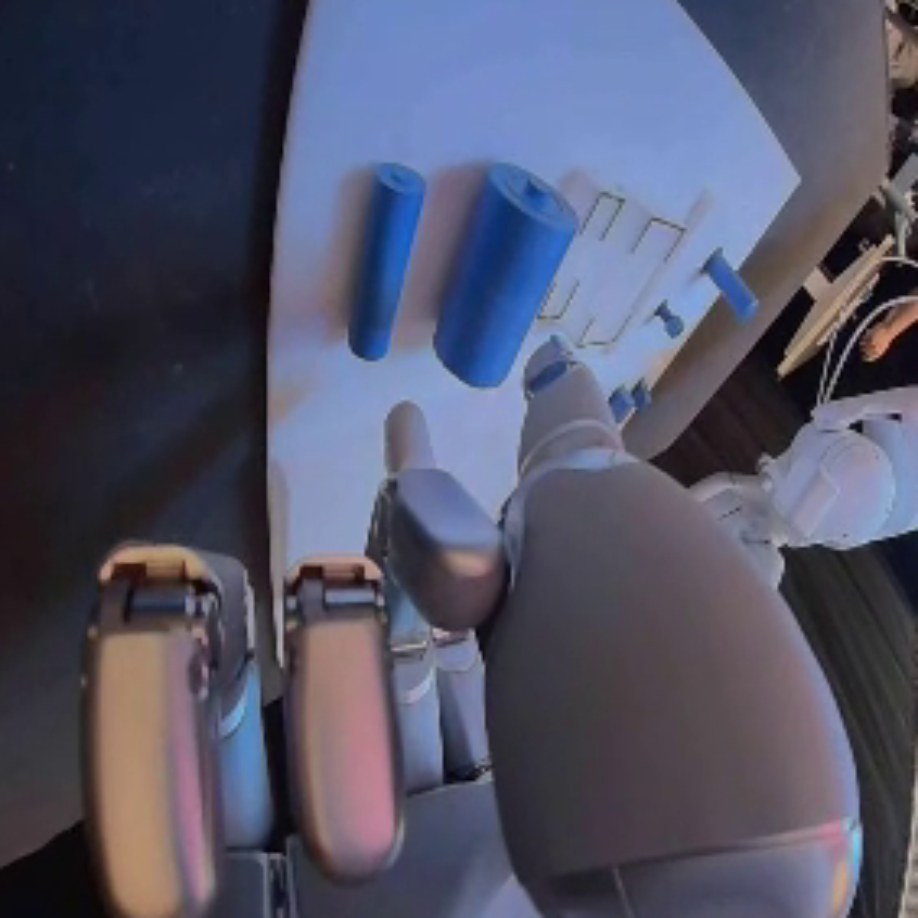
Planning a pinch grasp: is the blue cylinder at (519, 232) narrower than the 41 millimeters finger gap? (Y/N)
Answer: Y
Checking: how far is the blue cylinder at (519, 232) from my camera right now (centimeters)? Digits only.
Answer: 11.9
